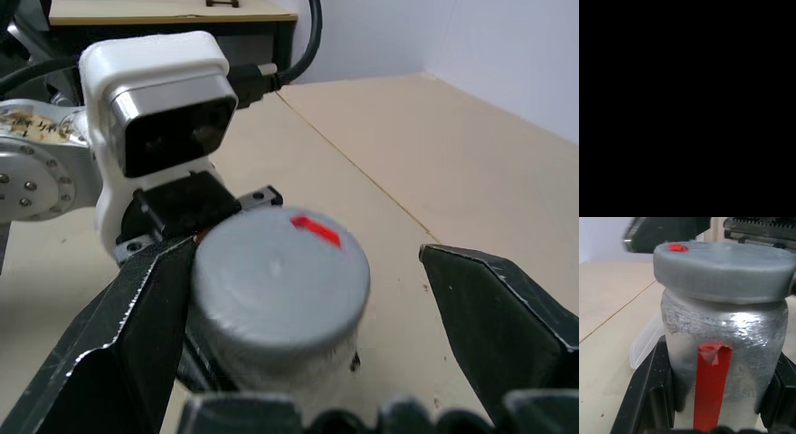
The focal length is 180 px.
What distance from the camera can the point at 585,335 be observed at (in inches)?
12.32

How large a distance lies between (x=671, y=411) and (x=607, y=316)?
1.122 ft

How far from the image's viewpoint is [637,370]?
2.57 inches

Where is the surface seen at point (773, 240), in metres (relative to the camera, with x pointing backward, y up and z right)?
(-0.090, 0.044, 0.045)

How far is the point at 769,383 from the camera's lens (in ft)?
0.206

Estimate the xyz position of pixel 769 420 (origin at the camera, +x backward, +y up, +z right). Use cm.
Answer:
(-6.5, -3.6, 3.1)

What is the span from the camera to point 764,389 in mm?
62

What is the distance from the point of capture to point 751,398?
0.202ft

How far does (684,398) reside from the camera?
67 millimetres

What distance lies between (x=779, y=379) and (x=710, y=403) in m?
0.026

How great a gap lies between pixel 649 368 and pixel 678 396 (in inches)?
0.64

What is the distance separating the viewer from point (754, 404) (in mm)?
64

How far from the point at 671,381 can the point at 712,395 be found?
0.056 feet

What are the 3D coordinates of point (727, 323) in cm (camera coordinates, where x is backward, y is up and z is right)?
(-5.2, 0.1, 1.2)

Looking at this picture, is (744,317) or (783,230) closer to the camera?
(744,317)

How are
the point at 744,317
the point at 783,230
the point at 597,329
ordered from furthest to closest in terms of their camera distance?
the point at 597,329 > the point at 783,230 > the point at 744,317

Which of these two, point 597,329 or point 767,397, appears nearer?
point 767,397

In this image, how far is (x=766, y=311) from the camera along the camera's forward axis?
5.2 centimetres

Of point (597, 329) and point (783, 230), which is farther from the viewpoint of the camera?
point (597, 329)

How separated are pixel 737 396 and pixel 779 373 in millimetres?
17

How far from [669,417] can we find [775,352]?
0.146ft

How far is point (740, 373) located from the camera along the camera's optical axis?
0.055 meters

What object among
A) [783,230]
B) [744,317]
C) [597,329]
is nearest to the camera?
[744,317]
